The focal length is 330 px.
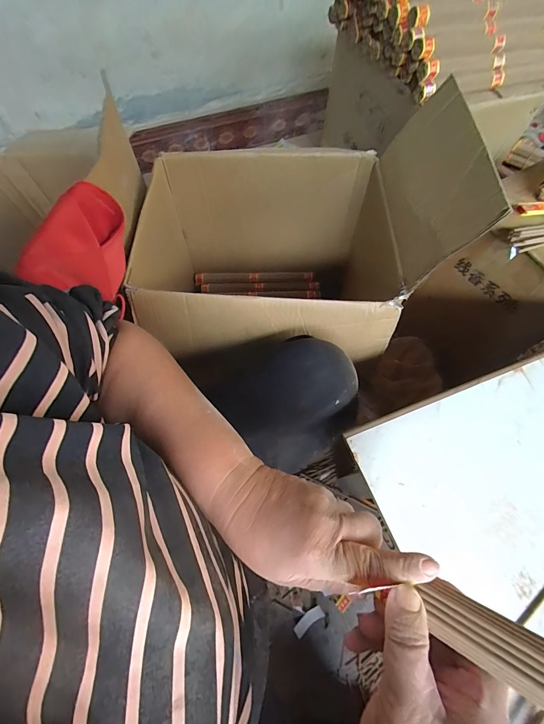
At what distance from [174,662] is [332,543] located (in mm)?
101

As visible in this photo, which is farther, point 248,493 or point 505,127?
point 505,127

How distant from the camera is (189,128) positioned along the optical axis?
110.3cm

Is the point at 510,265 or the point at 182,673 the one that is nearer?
the point at 182,673

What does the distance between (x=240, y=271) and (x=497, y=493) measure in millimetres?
743

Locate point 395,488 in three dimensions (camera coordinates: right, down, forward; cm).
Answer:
(13.4, 13.7, 35.6)

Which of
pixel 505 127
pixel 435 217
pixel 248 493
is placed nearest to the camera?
pixel 248 493

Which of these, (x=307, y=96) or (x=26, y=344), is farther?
(x=307, y=96)

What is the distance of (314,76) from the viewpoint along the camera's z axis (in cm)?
113.3

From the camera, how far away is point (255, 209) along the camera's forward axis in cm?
72.8

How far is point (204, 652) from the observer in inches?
6.55

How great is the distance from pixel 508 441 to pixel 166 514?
15.30 inches

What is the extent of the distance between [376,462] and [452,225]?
1.030 feet

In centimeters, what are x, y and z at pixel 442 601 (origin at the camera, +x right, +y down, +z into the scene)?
(9.6, 13.5, 18.5)

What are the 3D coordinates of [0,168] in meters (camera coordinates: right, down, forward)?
(-0.546, -0.390, 0.660)

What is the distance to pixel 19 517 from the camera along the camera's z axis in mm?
127

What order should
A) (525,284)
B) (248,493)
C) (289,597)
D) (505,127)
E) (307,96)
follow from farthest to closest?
(307,96), (505,127), (289,597), (525,284), (248,493)

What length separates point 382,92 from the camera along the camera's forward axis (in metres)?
0.753

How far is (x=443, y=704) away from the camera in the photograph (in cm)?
16.2

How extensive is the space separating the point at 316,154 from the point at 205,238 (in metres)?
0.318

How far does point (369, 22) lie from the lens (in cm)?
67.8

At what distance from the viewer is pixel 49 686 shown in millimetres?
126

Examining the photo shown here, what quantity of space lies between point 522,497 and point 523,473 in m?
0.027
